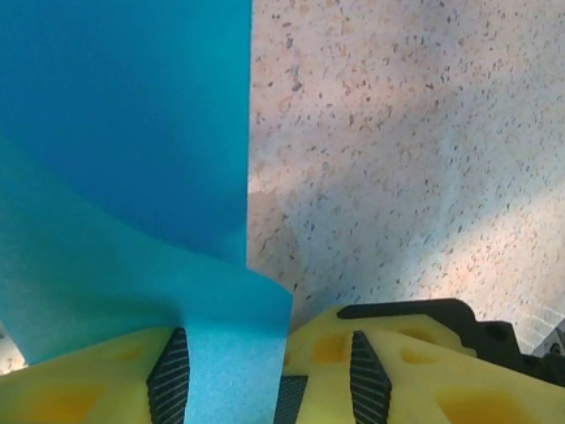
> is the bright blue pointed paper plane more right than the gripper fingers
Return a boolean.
False
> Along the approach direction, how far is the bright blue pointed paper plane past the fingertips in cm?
1.8
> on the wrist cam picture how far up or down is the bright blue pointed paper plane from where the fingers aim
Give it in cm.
up: 5.3
